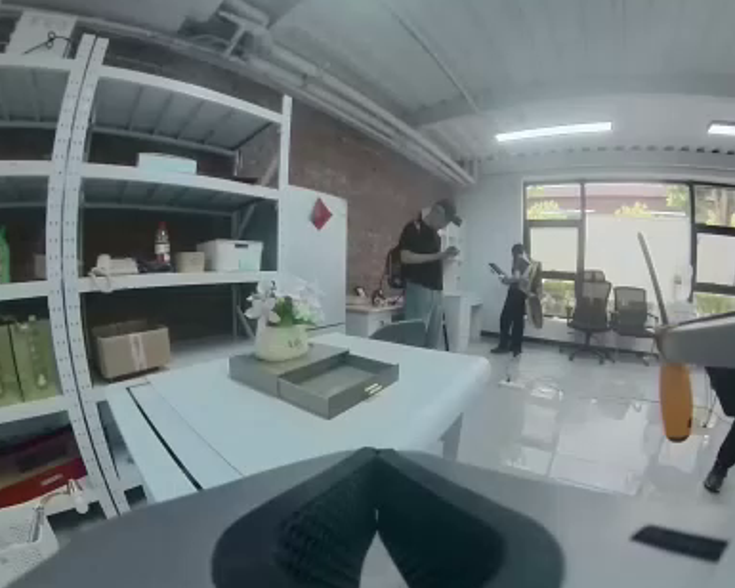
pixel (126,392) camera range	0.50 meters
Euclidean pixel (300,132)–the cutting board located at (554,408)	cutting board not found
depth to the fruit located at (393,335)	not found
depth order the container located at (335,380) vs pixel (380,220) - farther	pixel (380,220)
